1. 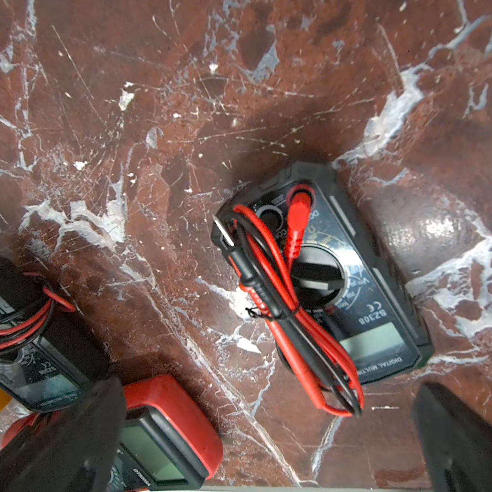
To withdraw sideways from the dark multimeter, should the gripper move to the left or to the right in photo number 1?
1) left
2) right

1

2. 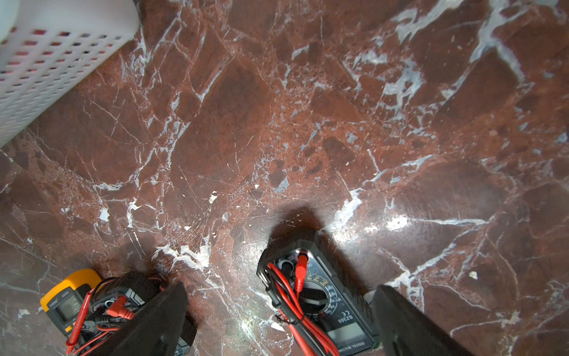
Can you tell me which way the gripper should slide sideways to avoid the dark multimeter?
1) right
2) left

1

